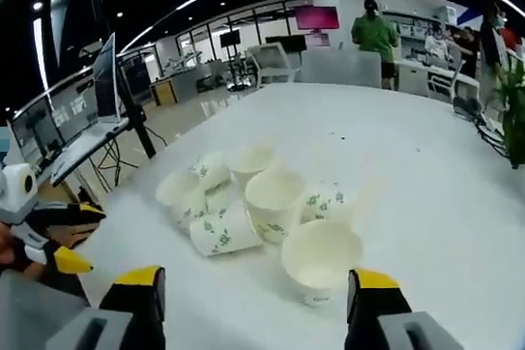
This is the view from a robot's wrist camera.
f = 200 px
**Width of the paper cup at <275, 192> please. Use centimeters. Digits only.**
6.6

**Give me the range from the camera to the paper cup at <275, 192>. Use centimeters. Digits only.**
24.2

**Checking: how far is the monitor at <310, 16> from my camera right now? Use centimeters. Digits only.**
212.0

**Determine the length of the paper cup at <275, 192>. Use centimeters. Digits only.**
10.1

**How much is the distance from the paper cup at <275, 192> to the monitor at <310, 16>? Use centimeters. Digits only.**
293.7

